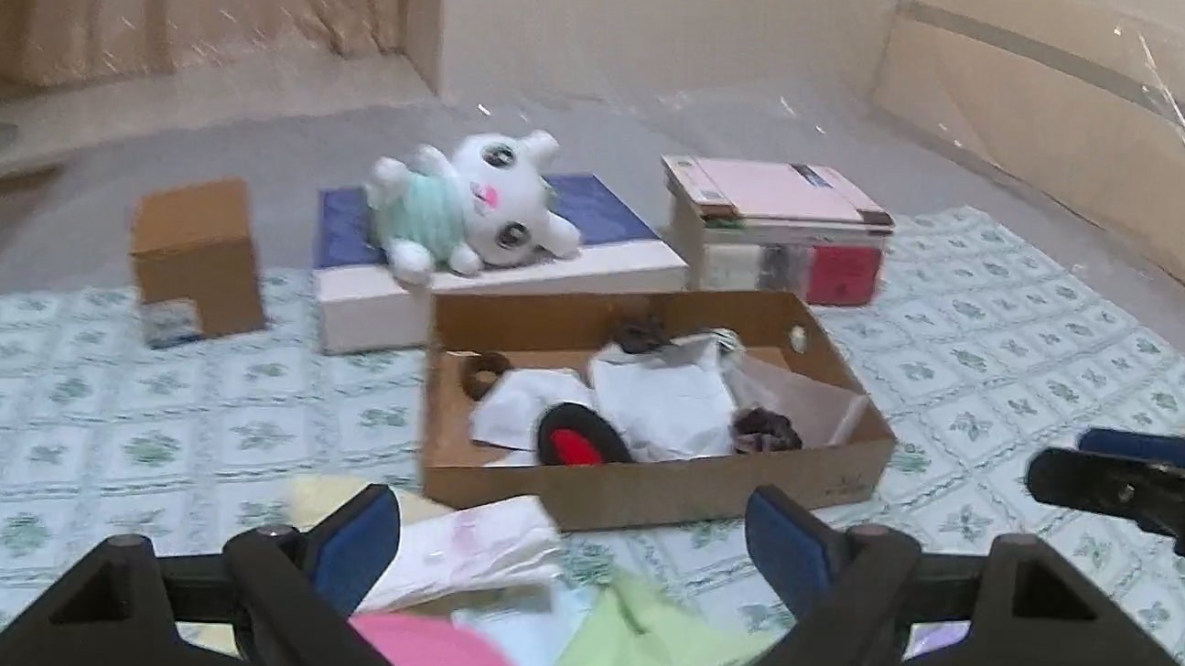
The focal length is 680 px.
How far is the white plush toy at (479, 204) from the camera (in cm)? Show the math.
Real span ≈ 16.6 cm
Endpoints: (372, 224), (550, 191)
Span in pixels = √((550 - 372)² + (224 - 191)²) = 181 px
Distance = focal length × real span / span in pixels = 680 × 16.6 / 181 = 62.4 cm
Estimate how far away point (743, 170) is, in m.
0.802
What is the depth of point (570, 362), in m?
0.602
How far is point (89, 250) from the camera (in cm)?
70.7
